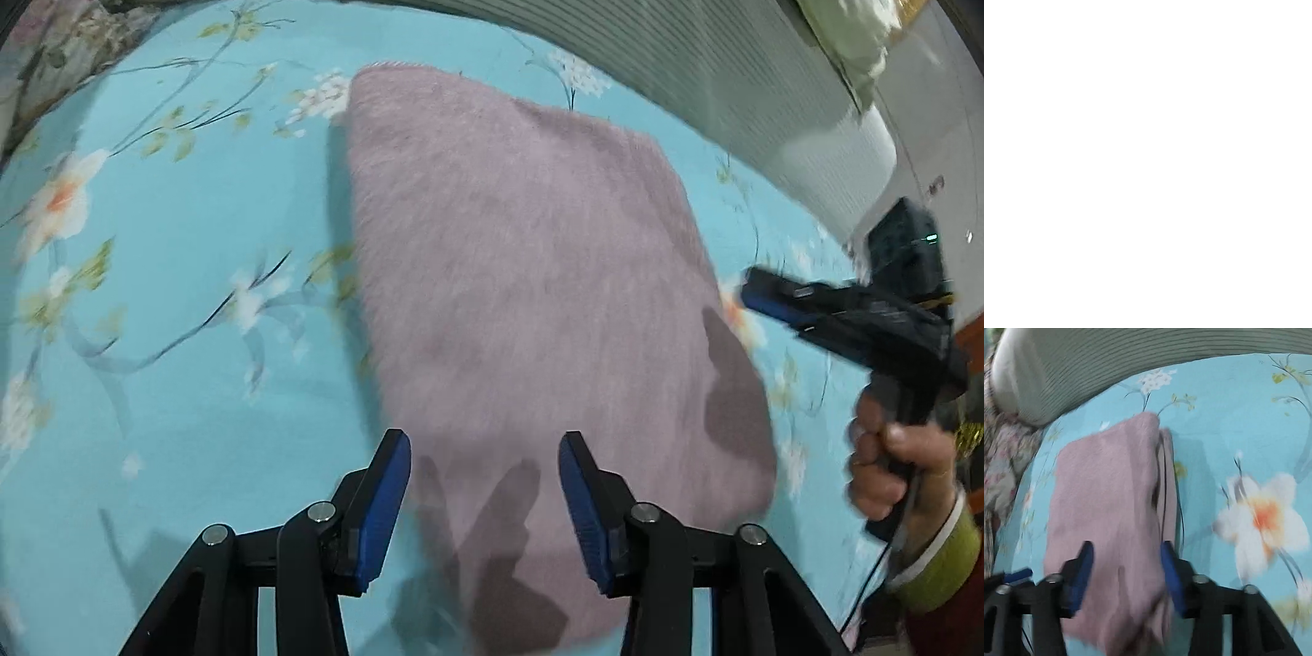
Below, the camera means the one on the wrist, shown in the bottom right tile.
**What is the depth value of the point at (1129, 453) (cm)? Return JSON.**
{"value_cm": 20}

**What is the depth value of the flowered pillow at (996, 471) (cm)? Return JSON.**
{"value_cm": 49}

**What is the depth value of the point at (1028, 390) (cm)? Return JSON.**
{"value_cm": 37}

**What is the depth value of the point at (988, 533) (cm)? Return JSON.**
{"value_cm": 49}

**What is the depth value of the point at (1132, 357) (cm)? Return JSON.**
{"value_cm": 27}

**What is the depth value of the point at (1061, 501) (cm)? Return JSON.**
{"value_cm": 25}

